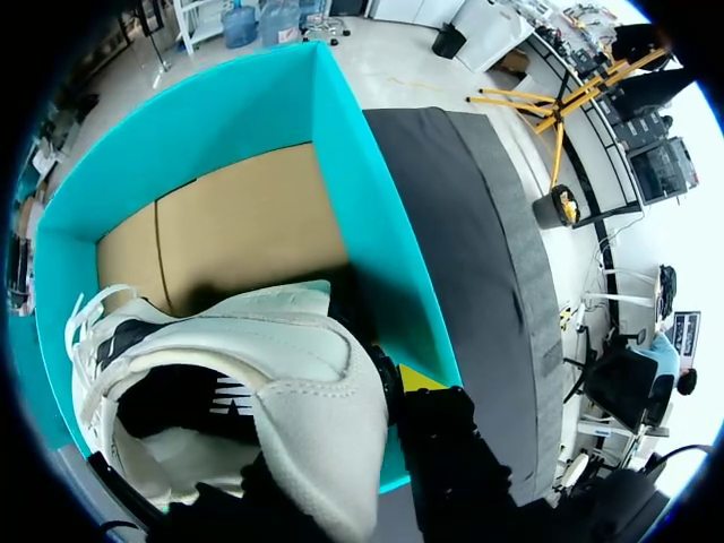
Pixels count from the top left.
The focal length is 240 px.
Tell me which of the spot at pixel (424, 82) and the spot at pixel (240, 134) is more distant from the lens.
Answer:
the spot at pixel (424, 82)
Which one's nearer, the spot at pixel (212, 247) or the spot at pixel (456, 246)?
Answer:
the spot at pixel (212, 247)
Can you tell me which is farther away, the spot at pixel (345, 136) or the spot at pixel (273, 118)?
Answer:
the spot at pixel (273, 118)
